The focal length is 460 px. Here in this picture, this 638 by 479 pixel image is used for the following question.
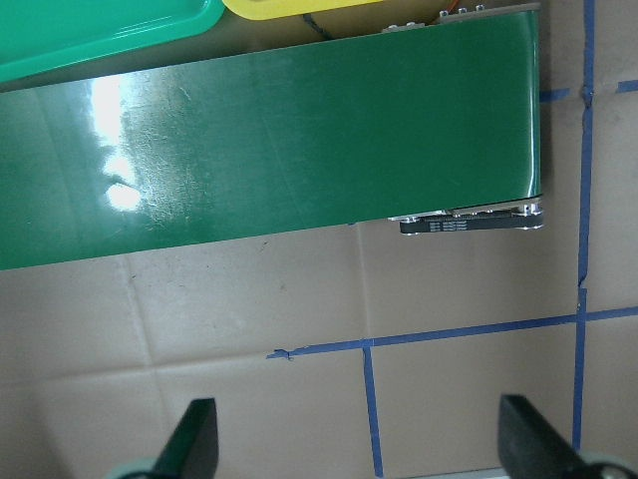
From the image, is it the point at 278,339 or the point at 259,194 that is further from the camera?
the point at 278,339

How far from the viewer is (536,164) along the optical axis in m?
0.393

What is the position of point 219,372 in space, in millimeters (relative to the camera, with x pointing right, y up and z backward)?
(-121, -156, -528)

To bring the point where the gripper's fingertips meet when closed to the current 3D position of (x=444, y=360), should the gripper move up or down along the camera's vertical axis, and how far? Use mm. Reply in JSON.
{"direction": "down", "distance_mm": 82}

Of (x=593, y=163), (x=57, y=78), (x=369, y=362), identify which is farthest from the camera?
(x=369, y=362)

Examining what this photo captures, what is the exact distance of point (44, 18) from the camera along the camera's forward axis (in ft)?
1.364

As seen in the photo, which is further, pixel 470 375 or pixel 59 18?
pixel 470 375

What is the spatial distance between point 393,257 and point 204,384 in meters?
0.262

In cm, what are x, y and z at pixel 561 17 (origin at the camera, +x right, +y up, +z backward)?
(21.9, 20.2, -42.4)

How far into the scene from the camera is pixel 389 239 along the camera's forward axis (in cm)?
48.4

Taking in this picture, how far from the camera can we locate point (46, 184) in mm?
392

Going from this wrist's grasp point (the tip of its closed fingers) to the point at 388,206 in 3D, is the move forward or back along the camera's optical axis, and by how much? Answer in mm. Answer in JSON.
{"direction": "forward", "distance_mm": 240}

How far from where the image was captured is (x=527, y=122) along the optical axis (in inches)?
15.01

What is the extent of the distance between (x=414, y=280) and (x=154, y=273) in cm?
27.9

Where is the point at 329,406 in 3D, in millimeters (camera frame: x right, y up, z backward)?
(5, -200, -541)

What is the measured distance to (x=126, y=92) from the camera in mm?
371

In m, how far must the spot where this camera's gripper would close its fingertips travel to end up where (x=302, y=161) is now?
0.262

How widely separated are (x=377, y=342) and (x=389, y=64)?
29.8 cm

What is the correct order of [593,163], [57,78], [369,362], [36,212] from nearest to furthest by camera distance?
[36,212] < [57,78] < [593,163] < [369,362]

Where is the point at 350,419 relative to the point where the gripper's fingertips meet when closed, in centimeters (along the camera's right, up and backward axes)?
(1.9, -15.7, -38.7)

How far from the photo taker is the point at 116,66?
1.397ft

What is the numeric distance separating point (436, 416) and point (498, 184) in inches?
11.79

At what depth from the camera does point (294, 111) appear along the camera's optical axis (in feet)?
1.238

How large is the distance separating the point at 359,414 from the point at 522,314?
220mm

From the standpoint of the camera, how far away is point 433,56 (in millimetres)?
367

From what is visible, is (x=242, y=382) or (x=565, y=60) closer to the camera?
(x=565, y=60)

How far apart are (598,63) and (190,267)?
0.452 m
